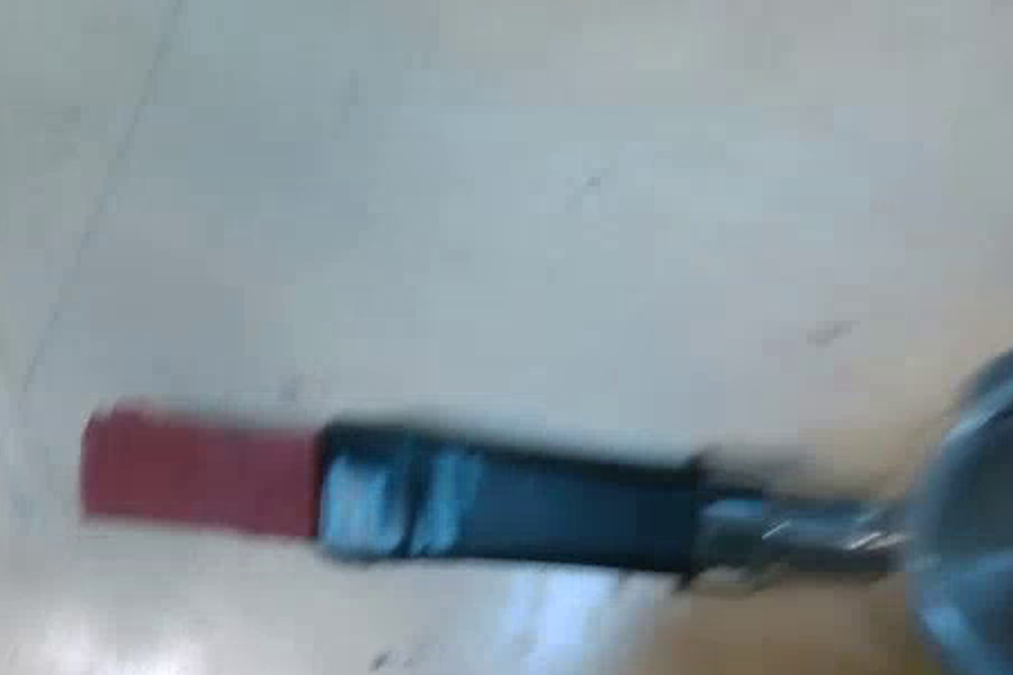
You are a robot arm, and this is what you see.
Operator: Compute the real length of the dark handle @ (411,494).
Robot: 67 mm
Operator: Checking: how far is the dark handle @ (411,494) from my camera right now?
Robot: 245 mm
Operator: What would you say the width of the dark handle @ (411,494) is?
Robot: 20 mm
